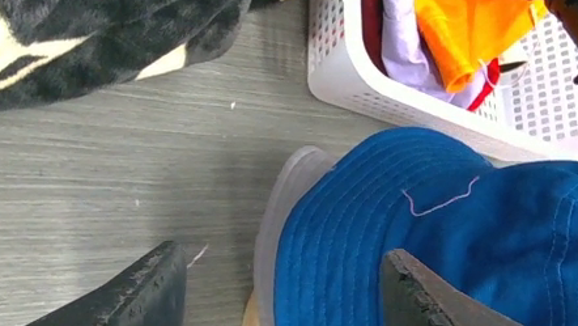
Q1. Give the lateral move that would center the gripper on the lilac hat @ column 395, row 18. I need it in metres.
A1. right: 0.082

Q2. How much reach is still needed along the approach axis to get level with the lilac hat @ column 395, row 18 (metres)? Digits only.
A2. 0.287

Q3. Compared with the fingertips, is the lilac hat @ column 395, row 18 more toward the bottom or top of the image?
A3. top

